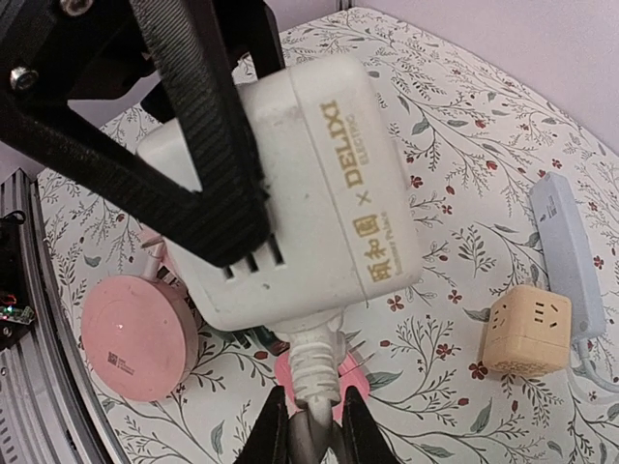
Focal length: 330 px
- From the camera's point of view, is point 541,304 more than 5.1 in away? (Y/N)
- Y
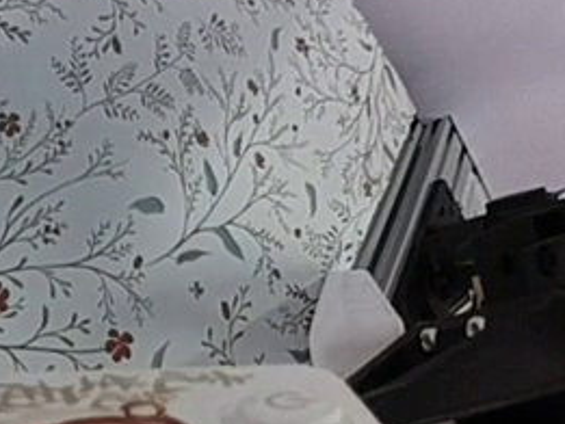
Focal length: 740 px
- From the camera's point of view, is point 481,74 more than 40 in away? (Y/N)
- N
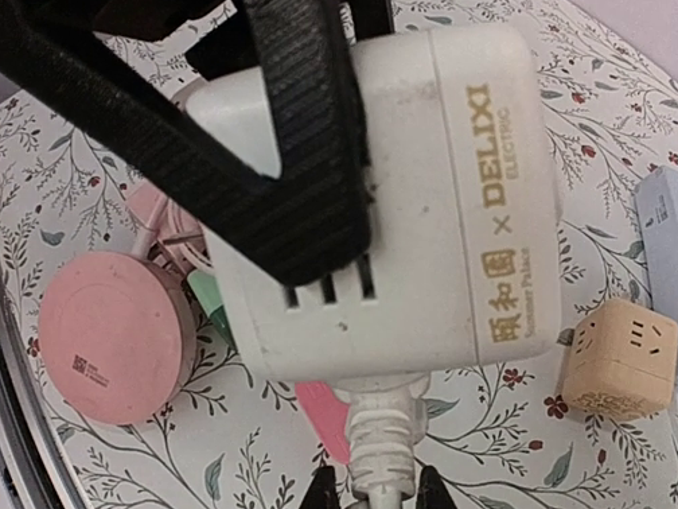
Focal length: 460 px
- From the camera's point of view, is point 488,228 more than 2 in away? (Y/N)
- Y
